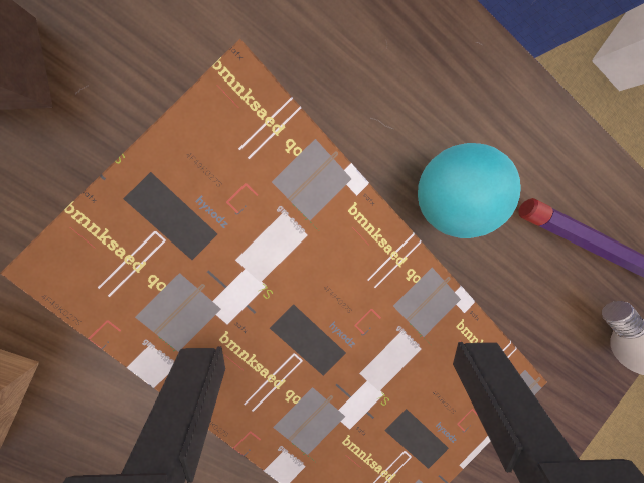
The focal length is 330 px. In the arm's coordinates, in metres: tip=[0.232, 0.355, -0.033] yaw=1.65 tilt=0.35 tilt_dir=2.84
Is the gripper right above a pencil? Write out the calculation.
Pencil: pixel (582, 235)
Where the gripper would land: (334, 341)
Error right in the image ~ 0.129 m
Error up in the image ~ 0.036 m
Image right, in the arm's axes = (cos(yaw), sin(yaw)) = (cos(1.65), sin(1.65)) = (-0.079, 0.997)
Image up, in the arm's axes = (-sin(yaw), cos(yaw)) = (-0.997, -0.079)
Move = error right * image right + error up * image up = 0.129 * (-0.079, 0.997) + 0.036 * (-0.997, -0.079) = (-0.046, 0.126) m
Goal = tip + move = (0.232, 0.355) + (-0.046, 0.126) = (0.186, 0.481) m
Distance to move = sqrt((-0.046)**2 + 0.126**2) = 0.134 m
Lined up (within 0.02 m)? 0.134 >= 0.02, so no
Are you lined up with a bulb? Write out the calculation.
Bulb: pixel (626, 334)
Where the gripper would land: (334, 341)
Error right in the image ~ 0.154 m
Error up in the image ~ -0.014 m, after correcting for the viewing angle (in raw pixels, the point is above the landing spot)
Image right, in the arm's axes = (cos(yaw), sin(yaw)) = (cos(1.65), sin(1.65)) = (-0.079, 0.997)
Image up, in the arm's axes = (-sin(yaw), cos(yaw)) = (-0.997, -0.079)
Move = error right * image right + error up * image up = 0.154 * (-0.079, 0.997) + (-0.014) * (-0.997, -0.079) = (0.002, 0.155) m
Goal = tip + move = (0.232, 0.355) + (0.002, 0.155) = (0.234, 0.510) m
Distance to move = sqrt(0.002**2 + 0.155**2) = 0.155 m
Lined up (within 0.02 m)? 0.155 >= 0.02, so no
